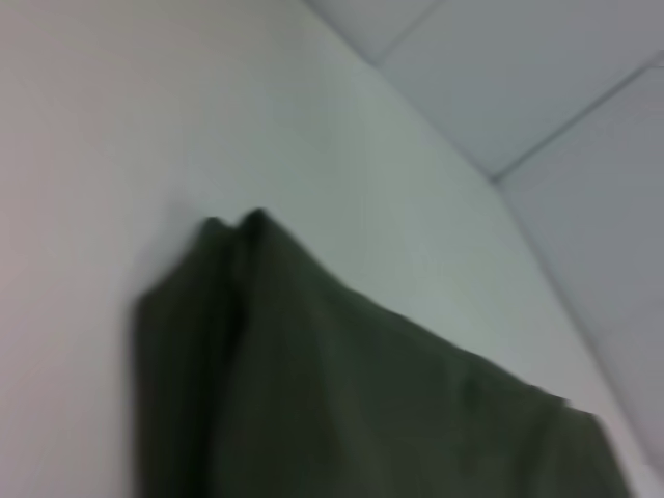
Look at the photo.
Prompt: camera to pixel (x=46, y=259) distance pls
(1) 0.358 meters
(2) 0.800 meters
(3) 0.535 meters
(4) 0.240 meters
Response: 4

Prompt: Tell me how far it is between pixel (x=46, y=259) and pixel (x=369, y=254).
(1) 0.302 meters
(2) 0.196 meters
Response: 1

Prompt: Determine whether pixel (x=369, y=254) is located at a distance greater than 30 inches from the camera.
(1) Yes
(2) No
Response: 2

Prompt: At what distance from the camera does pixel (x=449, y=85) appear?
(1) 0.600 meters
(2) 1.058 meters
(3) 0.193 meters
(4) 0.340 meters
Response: 2

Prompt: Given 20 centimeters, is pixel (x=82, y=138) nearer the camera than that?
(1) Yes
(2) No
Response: 2

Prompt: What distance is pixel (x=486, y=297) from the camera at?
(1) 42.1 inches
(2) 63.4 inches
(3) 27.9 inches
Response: 3

